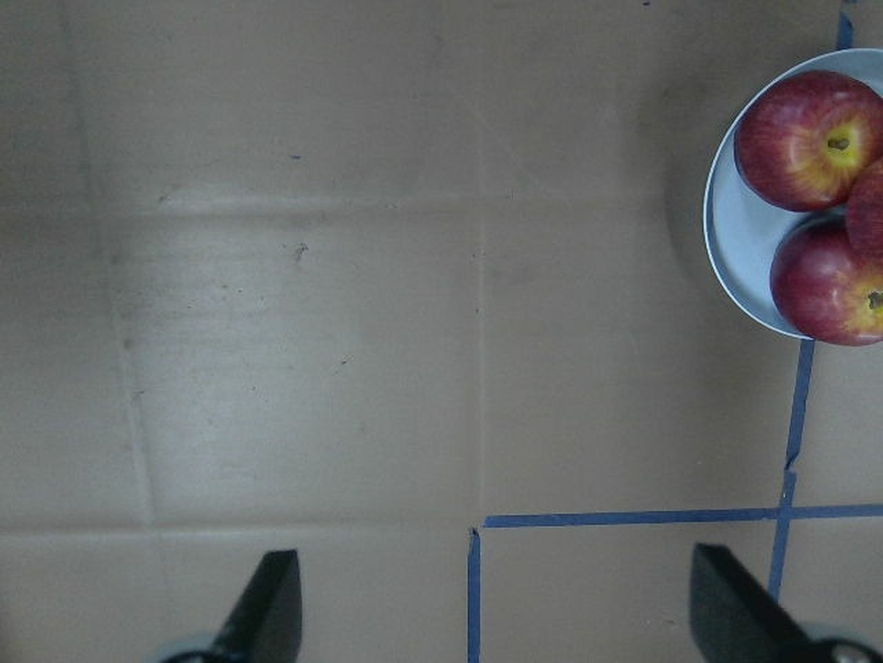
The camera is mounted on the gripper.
Input: How much more must the gripper move forward for its fingers to be level with the apple at x=810, y=131 (inches)?
Output: 8.0 in.
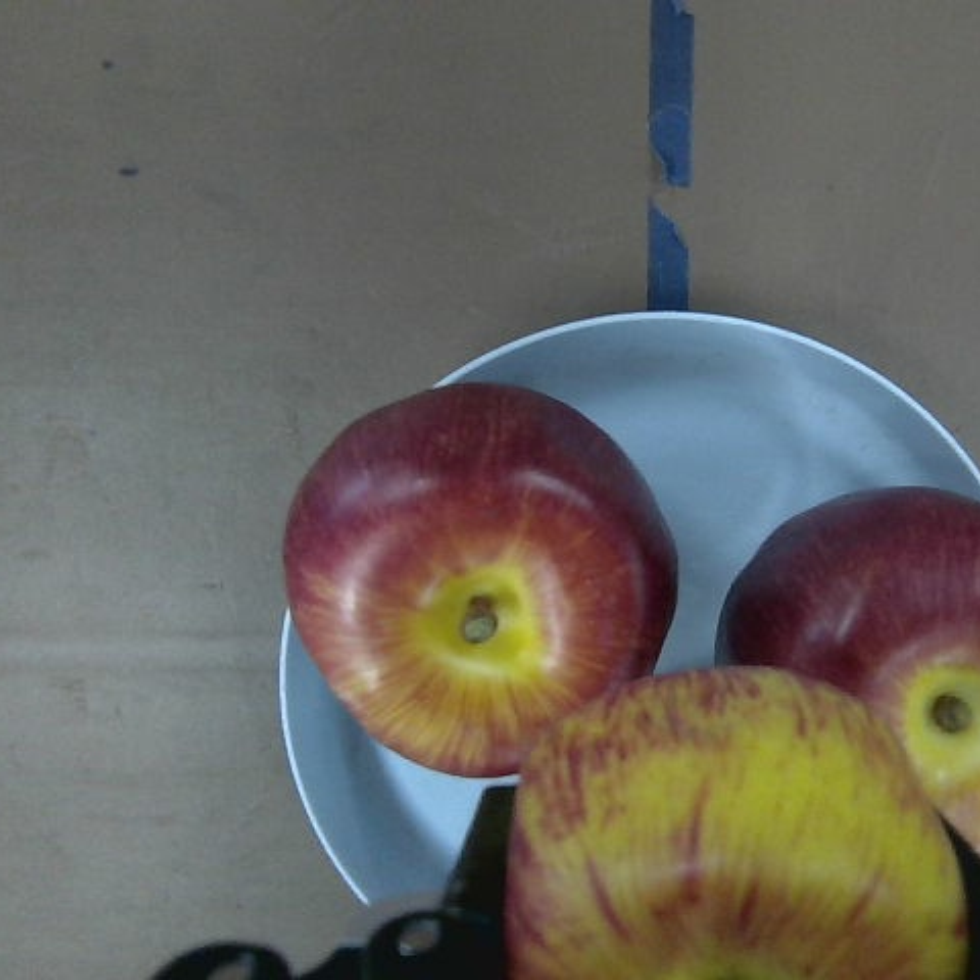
Input: How much more must the gripper move forward for its fingers to be level with the apple at x=480, y=562 (inches)?
Output: 0.5 in.
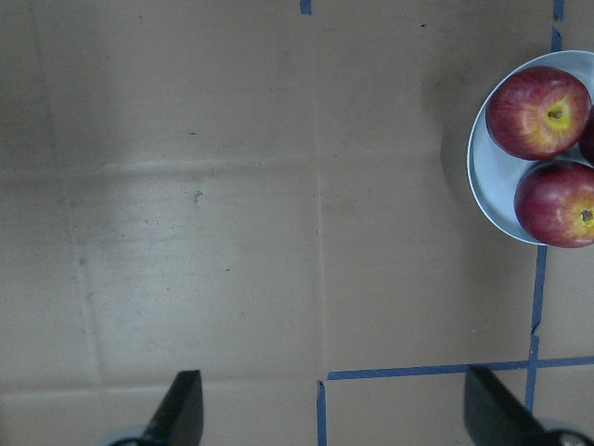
Input: How much more must the gripper move forward for its fingers to be level with the apple at x=539, y=109 (inches)?
Output: 8.0 in.
